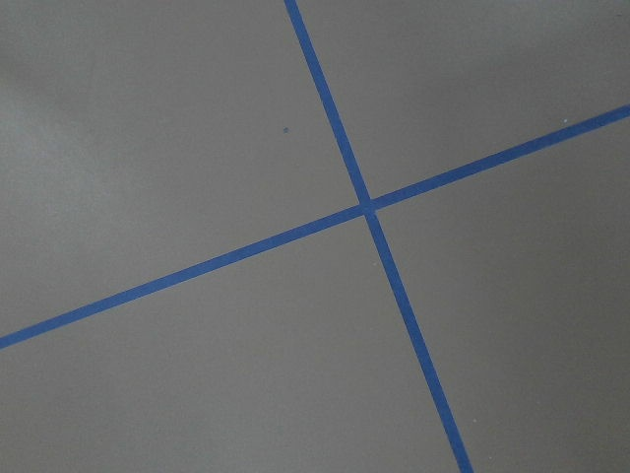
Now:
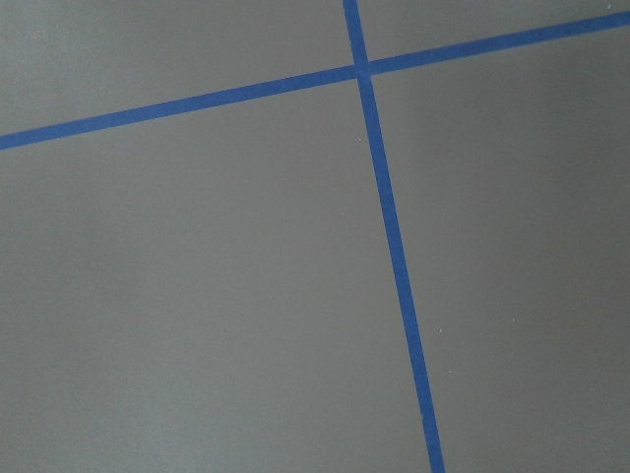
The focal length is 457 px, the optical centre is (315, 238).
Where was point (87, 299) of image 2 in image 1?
[165, 431]
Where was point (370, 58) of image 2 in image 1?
[372, 197]
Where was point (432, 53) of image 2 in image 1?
[424, 184]
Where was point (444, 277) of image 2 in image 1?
[469, 372]
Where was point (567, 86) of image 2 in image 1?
[545, 192]
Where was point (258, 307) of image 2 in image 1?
[310, 421]
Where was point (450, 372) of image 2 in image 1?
[491, 459]
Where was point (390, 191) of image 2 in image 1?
[408, 304]
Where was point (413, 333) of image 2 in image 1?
[451, 427]
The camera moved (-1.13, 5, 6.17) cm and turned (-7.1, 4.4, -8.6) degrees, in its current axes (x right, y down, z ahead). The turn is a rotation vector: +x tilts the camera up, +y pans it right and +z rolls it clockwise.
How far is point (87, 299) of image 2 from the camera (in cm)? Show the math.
In image 1: (165, 431)
Lens distortion: small
Corrected for the turn = (165, 431) rotated by (7.1, -4.4, 8.6) degrees = (109, 346)
Shift in y = 346 - 299 = 47 px
Pixels from centre = 346 - 238 = 108 px
Depth = (focal length * move down - pixels from centre * move ahead) / shift = (457 * 5 - 108 * 6.17) / 47 = (2285 - 666.36) / 47 = 1618.64 / 47 = 34.4 cm
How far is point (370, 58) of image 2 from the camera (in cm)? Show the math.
In image 1: (372, 197)
Lens distortion: small
Corrected for the turn = (372, 197) rotated by (7.1, -4.4, 8.6) degrees = (347, 146)
Shift in y = 146 - 58 = 88 px
Pixels from centre = 146 - 238 = -92 px
Depth = (focal length * move down - pixels from centre * move ahead) / shift = (457 * 5 - (-92) * 6.17) / 88 = (2285 - (-567.64)) / 88 = 2852.64 / 88 = 32.4 cm
